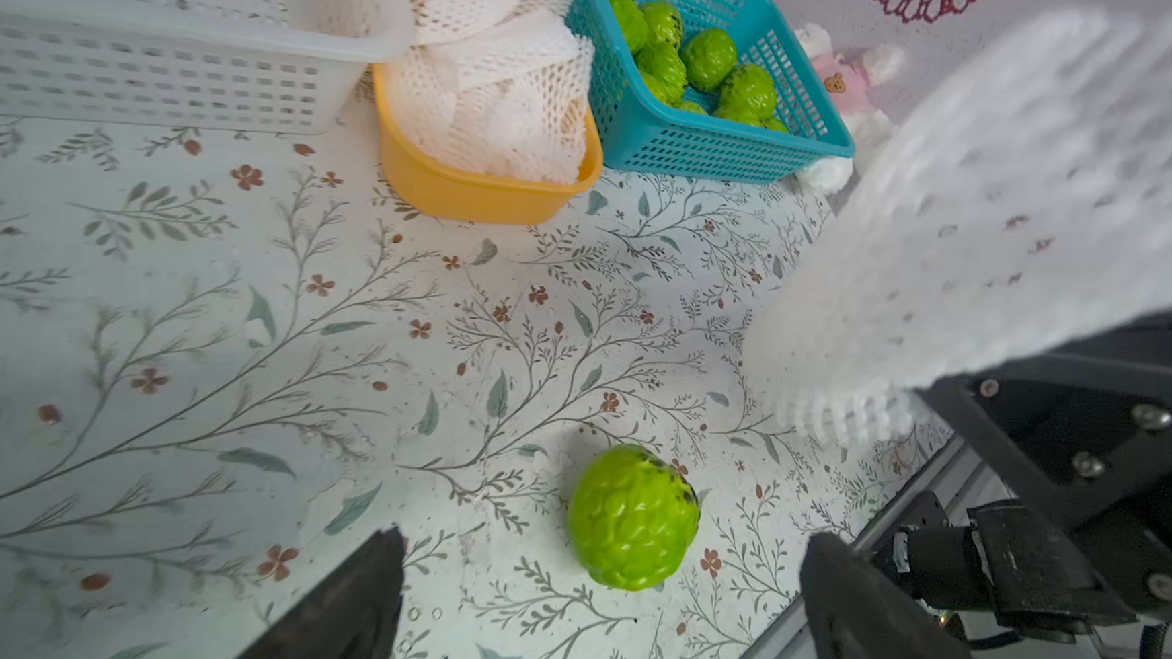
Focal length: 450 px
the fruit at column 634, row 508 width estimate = 7.0cm
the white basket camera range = 20.3cm
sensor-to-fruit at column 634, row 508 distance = 24.8cm
